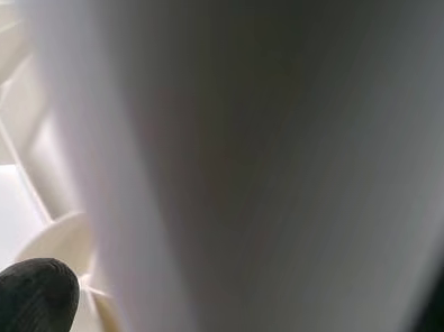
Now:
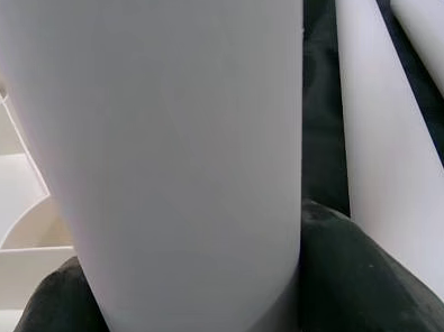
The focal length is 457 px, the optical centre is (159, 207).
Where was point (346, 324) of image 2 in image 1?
on the gripper
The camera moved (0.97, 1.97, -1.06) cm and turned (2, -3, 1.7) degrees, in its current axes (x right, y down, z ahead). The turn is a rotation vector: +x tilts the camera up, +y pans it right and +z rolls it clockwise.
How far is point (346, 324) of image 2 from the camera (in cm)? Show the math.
In image 1: it moves with the camera, so can't triangulate
Depth by eye ≈ 6.2 cm
